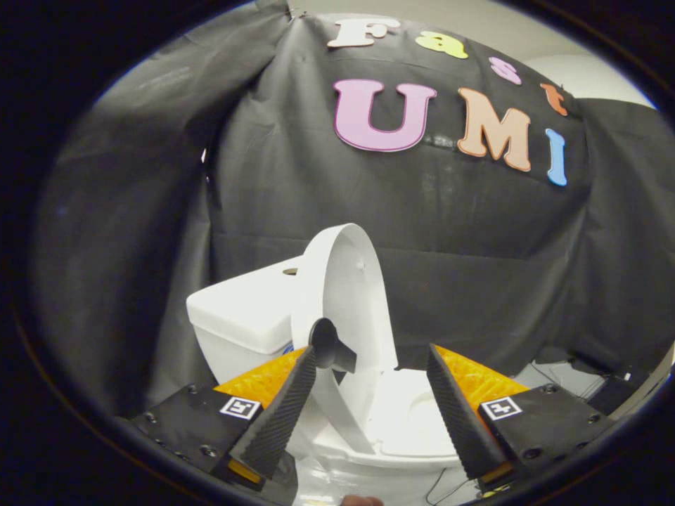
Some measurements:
Of the surface at column 248, row 338 and the surface at column 210, row 351, nearest the camera position is the surface at column 248, row 338.
From the lens, the surface at column 518, row 259 is about 66.4 cm away.
The estimated depth of the surface at column 193, row 240 from the camera is 51.7 cm.
